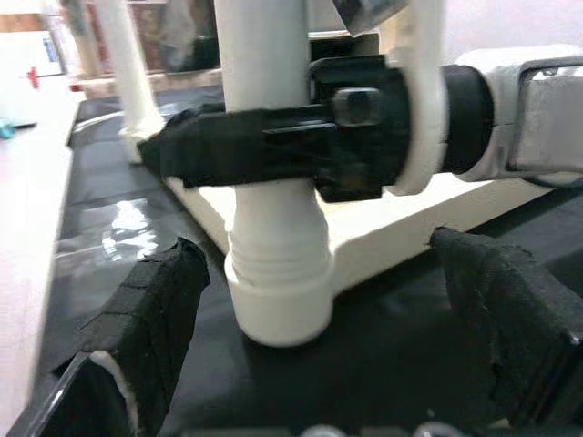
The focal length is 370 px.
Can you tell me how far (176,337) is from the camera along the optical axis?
8.3cm

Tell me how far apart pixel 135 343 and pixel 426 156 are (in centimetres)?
11.2

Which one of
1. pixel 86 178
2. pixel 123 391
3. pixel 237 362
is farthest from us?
pixel 86 178

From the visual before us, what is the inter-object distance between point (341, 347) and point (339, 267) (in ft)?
0.130

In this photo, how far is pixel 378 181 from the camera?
0.461ft

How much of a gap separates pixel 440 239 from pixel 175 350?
76mm

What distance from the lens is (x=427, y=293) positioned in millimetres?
215

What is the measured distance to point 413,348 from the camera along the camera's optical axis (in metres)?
0.184

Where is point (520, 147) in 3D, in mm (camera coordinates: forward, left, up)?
(152, -94, 30)

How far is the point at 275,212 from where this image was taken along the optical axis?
0.495 ft

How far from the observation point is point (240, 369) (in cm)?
17.6

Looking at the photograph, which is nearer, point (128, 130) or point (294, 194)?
point (294, 194)

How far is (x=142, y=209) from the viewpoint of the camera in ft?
1.059

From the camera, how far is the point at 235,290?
0.590ft

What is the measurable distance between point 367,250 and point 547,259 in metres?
0.138

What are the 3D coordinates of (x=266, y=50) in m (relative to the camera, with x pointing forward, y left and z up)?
(0.120, 0.009, 0.055)

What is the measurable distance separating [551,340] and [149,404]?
7.3 centimetres

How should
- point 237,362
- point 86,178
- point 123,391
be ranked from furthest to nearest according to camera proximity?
1. point 86,178
2. point 237,362
3. point 123,391

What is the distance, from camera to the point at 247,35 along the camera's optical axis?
4.70 inches

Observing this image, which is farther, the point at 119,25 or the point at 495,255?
the point at 119,25

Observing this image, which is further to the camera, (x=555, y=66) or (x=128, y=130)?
(x=128, y=130)

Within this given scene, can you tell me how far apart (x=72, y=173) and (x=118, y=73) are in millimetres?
132

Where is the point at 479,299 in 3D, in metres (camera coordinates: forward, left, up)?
(0.084, -0.042, -0.018)
